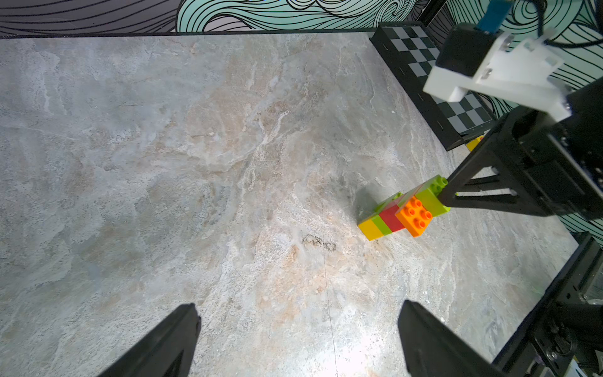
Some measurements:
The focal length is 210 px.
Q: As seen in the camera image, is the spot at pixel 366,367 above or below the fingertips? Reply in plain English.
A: In the camera image, the spot at pixel 366,367 is below the fingertips.
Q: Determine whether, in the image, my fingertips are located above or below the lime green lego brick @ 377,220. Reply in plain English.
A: In the image, the fingertips are below the lime green lego brick @ 377,220.
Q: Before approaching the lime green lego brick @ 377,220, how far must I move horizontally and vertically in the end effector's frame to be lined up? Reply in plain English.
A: The gripper should go 12 centimeters to the right and 9 centimeters down.
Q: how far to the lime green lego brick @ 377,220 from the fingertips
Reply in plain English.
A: I estimate 25 centimeters.
